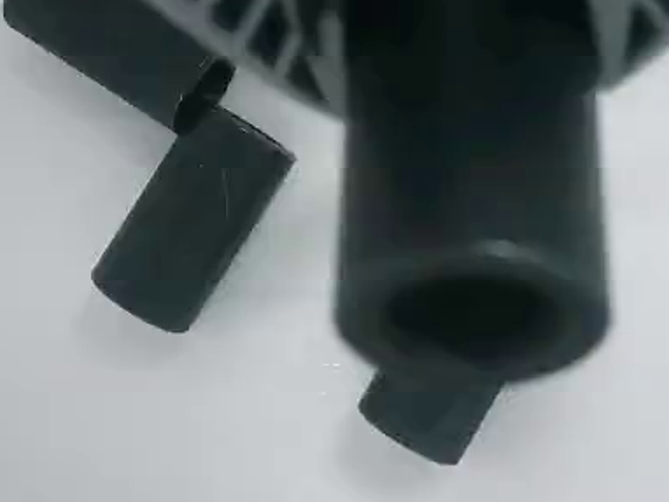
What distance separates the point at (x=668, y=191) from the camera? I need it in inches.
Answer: 9.6
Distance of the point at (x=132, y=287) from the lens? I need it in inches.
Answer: 9.2
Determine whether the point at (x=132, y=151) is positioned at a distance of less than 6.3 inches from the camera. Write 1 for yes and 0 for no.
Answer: 0
